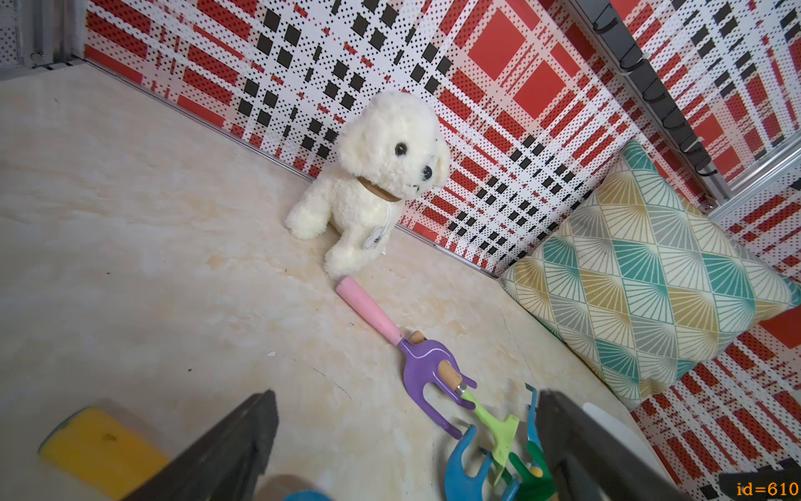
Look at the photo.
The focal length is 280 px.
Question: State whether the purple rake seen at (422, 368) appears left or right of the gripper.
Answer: right

